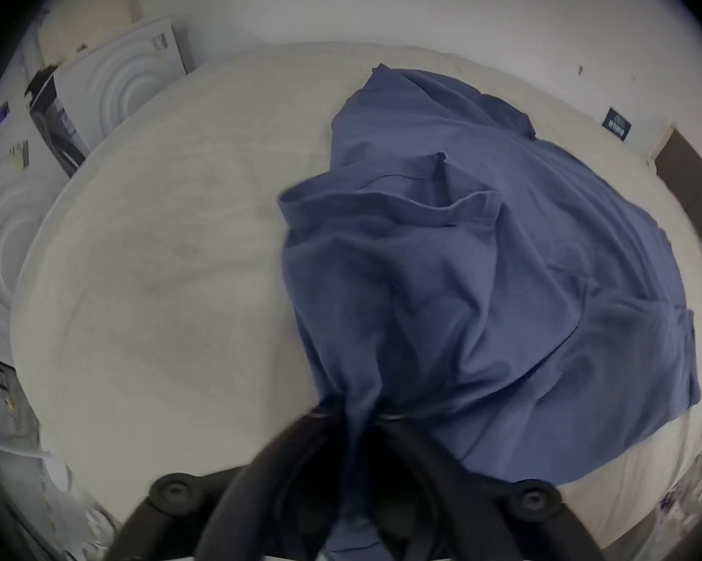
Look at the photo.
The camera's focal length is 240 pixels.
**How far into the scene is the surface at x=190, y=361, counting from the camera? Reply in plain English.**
From the lens, the surface at x=190, y=361 is about 119 millimeters away.

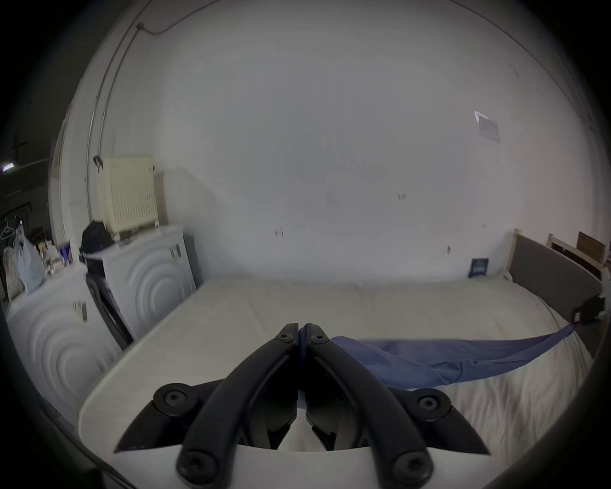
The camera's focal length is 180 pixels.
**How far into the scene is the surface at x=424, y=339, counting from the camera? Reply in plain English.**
From the lens, the surface at x=424, y=339 is about 487 millimeters away.

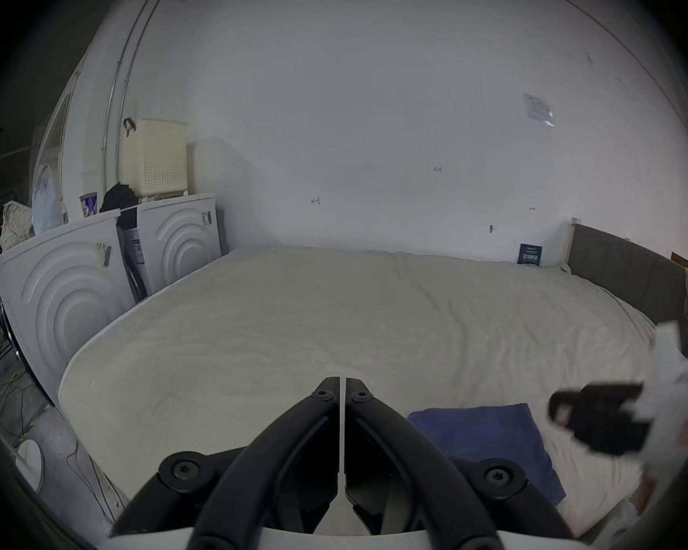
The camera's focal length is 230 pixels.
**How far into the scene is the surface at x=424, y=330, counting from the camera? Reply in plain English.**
From the lens, the surface at x=424, y=330 is about 492 millimeters away.

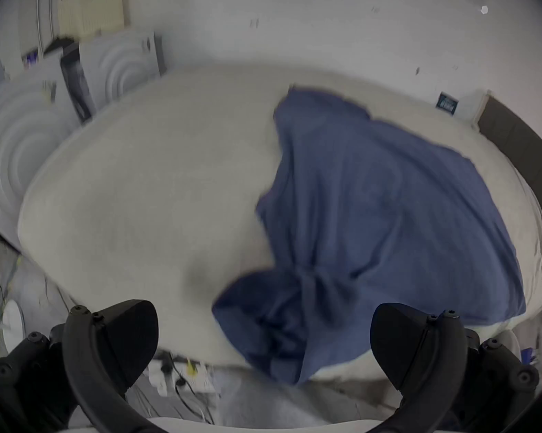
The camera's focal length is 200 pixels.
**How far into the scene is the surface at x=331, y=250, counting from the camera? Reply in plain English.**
From the lens, the surface at x=331, y=250 is about 216 millimeters away.

